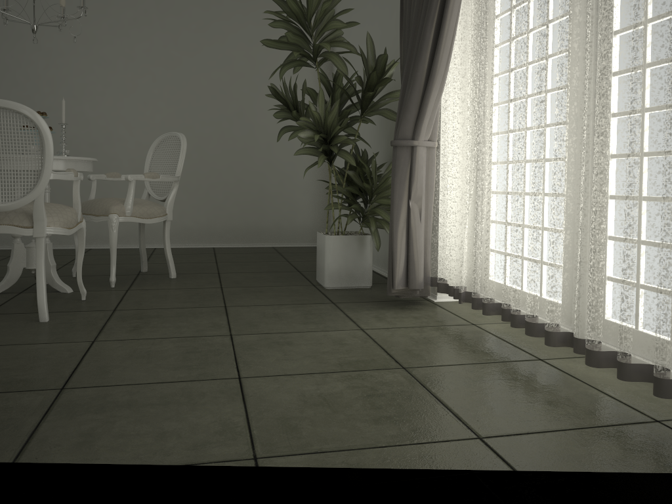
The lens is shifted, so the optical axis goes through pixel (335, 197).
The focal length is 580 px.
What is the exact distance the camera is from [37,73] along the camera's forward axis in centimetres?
569

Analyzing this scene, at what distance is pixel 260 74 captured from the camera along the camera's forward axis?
6.18 metres

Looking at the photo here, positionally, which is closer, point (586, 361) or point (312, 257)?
point (586, 361)

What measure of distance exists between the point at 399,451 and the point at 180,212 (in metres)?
4.88

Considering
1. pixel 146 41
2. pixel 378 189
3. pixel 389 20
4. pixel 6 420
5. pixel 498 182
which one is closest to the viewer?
pixel 6 420

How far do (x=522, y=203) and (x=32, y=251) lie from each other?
2.89 meters

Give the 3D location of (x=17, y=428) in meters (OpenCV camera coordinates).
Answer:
(-0.89, 0.65, 1.62)

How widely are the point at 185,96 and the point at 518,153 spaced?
4353 millimetres

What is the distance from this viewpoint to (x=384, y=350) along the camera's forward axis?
2426 millimetres

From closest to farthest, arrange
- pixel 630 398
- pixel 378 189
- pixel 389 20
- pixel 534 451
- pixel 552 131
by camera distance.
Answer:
pixel 534 451 < pixel 630 398 < pixel 552 131 < pixel 378 189 < pixel 389 20

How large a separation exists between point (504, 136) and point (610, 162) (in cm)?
79

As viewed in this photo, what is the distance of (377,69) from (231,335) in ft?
5.97

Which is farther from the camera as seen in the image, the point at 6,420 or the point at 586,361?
the point at 586,361

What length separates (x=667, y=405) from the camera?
6.12ft

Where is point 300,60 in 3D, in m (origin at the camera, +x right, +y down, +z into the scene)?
(-0.23, -0.88, 3.71)

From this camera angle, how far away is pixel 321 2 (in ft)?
12.2

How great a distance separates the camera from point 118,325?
2.77m

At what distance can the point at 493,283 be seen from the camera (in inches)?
105

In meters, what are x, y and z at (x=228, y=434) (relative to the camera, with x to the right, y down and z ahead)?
(-0.30, 0.66, 1.60)

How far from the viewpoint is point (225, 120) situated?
6.11m

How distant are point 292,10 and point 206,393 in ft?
8.13

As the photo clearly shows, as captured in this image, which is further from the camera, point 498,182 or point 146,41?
point 146,41

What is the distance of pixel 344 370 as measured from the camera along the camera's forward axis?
7.10 ft
